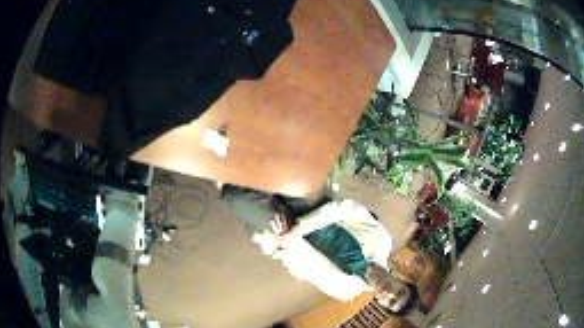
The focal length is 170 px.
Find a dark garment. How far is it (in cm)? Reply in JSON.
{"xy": [330, 241], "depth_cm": 85.9}
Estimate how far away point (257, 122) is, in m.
0.351
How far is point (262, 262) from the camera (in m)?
1.792
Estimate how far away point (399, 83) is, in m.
0.954
